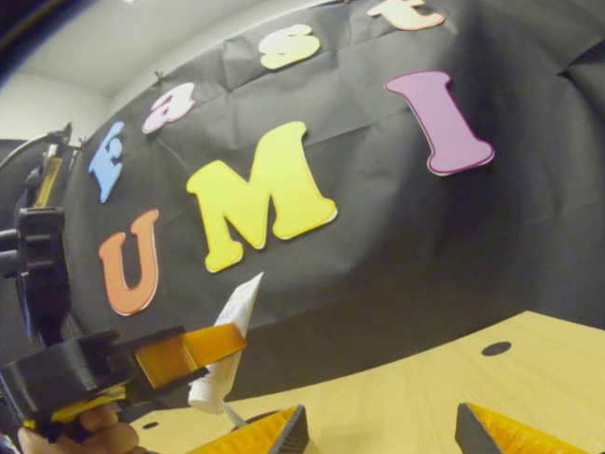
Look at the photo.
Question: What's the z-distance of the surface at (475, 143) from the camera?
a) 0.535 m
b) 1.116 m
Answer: a

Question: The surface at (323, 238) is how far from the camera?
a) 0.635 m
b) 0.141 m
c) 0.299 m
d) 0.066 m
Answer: a

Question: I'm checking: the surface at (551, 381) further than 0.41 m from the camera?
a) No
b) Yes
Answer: a

